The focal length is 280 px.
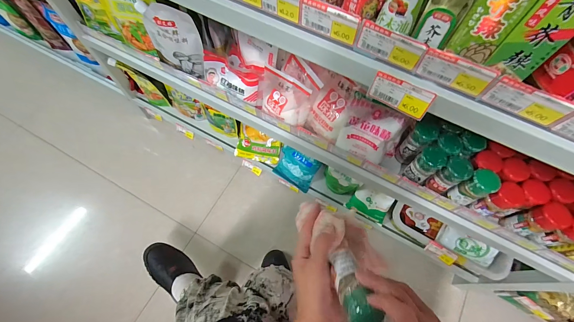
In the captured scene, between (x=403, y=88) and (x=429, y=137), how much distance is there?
0.653ft

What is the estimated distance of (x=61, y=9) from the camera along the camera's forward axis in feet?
2.11

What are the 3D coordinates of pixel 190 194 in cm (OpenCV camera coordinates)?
(-34.8, 12.1, 101.2)

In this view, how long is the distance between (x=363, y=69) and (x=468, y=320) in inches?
33.82

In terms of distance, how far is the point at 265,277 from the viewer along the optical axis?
0.43m

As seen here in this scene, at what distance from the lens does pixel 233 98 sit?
0.60 m

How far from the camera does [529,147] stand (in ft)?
1.00

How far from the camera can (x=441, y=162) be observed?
1.487 ft

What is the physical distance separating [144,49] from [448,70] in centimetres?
62.1

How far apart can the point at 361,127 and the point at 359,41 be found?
0.705 ft

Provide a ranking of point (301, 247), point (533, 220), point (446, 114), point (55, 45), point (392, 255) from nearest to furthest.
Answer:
point (446, 114)
point (301, 247)
point (533, 220)
point (392, 255)
point (55, 45)

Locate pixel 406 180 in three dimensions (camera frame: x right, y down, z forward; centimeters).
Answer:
(22.1, 3.7, 52.0)

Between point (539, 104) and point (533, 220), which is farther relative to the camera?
point (533, 220)

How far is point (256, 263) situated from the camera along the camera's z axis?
0.89 m

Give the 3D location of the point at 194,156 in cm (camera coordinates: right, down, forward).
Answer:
(-34.7, -1.5, 105.2)

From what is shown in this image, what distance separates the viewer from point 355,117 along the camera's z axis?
50.9 centimetres

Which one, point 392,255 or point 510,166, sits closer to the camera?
point 510,166

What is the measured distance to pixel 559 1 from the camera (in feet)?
0.69

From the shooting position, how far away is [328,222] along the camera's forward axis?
1.170ft

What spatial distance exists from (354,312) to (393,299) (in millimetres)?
47

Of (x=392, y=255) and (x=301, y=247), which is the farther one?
(x=392, y=255)

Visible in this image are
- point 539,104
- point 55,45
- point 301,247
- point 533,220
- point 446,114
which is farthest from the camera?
point 55,45

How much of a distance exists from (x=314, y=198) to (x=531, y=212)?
0.50 meters
